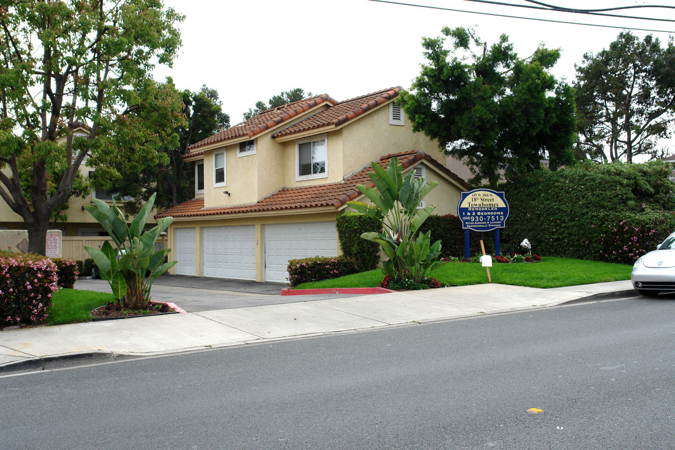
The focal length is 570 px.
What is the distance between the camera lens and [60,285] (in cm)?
1509

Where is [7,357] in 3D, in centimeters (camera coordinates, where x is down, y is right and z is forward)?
(175, -436, 754)

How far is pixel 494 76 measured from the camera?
20.4 metres

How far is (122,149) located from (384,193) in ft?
32.6

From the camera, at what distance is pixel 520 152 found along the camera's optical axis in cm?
2088

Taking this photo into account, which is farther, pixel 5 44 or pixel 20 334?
pixel 5 44

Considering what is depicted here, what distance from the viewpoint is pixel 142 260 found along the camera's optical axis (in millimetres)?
10711

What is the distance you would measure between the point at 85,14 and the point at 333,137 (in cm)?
898

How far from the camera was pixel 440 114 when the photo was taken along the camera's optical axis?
20656 millimetres

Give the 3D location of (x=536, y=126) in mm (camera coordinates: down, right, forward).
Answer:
(-3368, 6810, 19516)

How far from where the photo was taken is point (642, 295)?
42.5ft

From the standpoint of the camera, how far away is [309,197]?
66.3 ft

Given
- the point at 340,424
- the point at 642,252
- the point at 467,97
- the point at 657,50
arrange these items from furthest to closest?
1. the point at 657,50
2. the point at 467,97
3. the point at 642,252
4. the point at 340,424

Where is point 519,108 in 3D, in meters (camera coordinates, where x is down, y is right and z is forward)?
(-3.98, 6.22, 19.47)

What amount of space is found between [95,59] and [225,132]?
7.76m

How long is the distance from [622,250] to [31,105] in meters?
18.7

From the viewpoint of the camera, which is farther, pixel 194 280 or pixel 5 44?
pixel 194 280

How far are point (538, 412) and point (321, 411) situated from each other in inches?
75.3

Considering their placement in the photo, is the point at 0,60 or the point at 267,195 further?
the point at 267,195

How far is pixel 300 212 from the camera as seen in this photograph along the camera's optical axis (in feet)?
65.1

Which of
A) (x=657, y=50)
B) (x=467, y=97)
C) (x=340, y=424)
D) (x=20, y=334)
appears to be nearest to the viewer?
(x=340, y=424)

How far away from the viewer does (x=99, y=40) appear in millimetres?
17844

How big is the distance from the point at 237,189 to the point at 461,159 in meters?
9.18
